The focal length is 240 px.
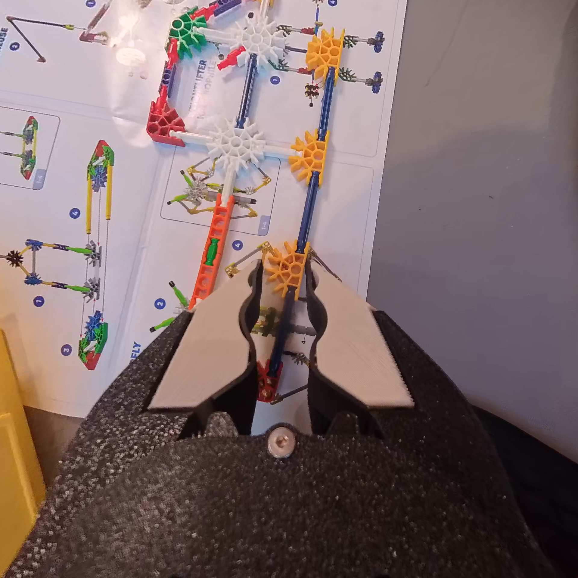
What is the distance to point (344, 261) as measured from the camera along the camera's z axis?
15.7 cm

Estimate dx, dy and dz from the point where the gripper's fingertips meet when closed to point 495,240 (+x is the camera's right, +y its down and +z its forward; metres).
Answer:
(0.135, -0.017, 0.006)

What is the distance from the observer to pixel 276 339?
0.146m

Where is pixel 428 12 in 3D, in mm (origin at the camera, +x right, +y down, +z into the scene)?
(101, -199, 175)

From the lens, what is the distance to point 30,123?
0.161m

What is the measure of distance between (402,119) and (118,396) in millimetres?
216

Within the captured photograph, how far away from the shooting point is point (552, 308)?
154mm

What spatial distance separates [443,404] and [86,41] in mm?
290

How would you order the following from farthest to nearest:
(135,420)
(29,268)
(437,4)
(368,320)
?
(437,4), (29,268), (368,320), (135,420)

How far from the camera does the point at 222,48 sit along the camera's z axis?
17.0 cm

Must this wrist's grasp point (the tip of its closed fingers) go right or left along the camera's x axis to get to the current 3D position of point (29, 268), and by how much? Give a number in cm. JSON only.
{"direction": "left", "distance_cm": 16.2}

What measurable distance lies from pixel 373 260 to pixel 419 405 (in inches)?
4.23

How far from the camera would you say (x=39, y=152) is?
0.159 metres

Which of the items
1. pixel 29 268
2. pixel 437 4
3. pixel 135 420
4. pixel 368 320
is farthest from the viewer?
pixel 437 4

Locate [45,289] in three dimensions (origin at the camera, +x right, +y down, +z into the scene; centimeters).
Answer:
(-15.1, 0.0, 15.0)

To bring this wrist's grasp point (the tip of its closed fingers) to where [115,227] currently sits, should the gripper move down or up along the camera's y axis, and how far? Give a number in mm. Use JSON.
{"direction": "up", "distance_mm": 25}

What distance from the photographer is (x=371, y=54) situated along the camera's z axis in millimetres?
171

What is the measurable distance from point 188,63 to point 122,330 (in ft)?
0.608

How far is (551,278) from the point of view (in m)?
0.156

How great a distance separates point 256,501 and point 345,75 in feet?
0.756

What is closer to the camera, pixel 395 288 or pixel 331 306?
pixel 331 306

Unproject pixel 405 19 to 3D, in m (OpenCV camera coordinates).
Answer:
(0.083, -0.193, 0.174)

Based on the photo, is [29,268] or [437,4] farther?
[437,4]

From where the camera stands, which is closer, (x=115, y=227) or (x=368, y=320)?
(x=368, y=320)

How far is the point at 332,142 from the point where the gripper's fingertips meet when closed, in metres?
0.091

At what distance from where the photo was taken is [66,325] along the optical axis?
0.487 feet

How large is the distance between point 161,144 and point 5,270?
12.5 centimetres
